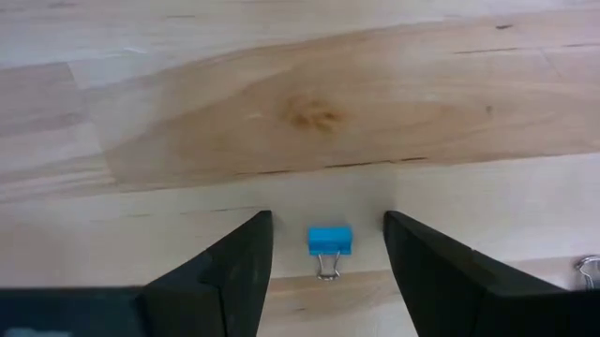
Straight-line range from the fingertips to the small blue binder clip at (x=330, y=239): 5 mm.
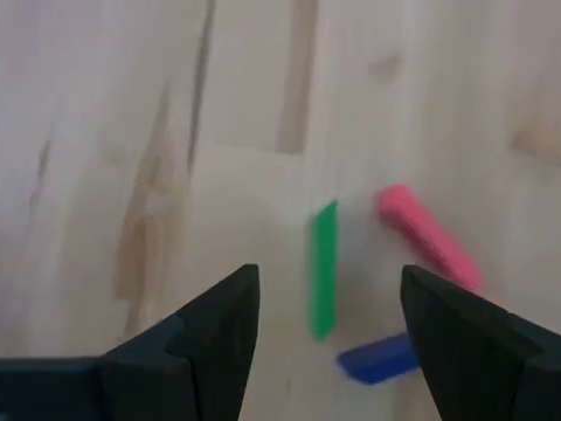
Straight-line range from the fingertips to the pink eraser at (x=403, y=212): 46 mm.
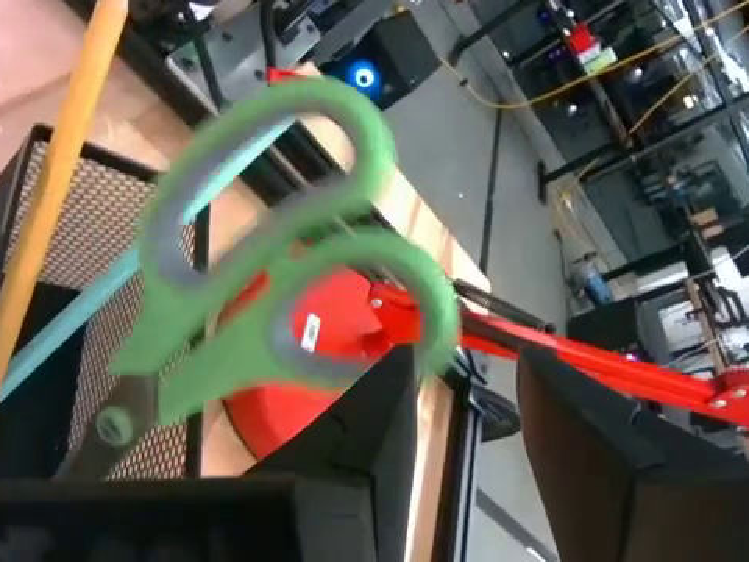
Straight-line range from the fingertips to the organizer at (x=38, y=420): 183 mm.
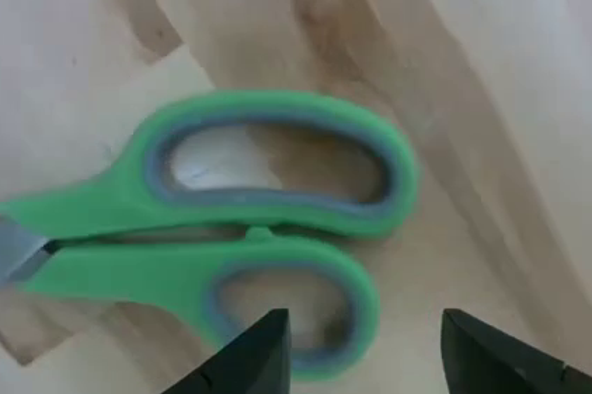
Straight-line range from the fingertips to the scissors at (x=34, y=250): 90 mm.
